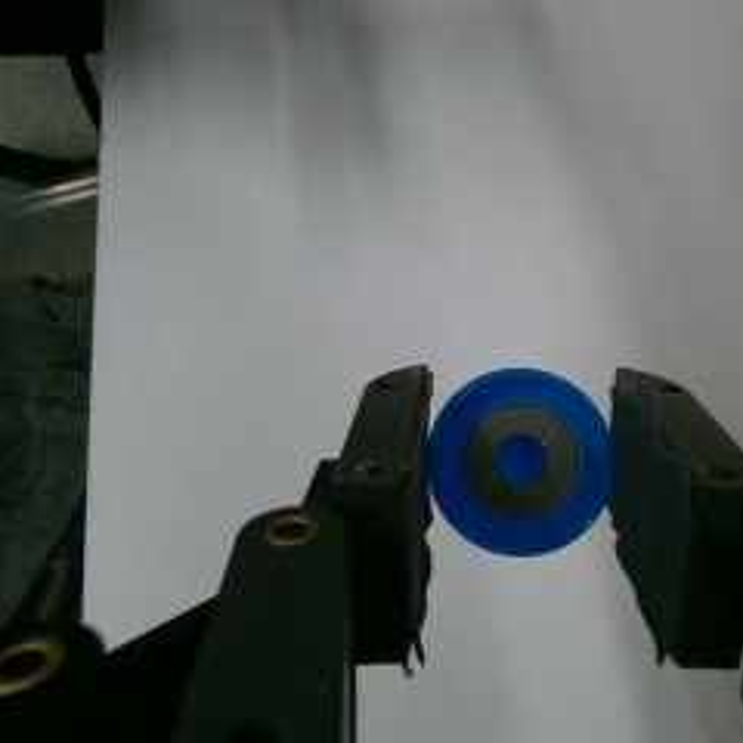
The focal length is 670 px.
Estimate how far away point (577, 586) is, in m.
0.180
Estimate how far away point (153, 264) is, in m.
0.250
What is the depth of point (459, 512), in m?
0.087
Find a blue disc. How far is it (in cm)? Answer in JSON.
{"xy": [515, 410], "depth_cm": 8.9}
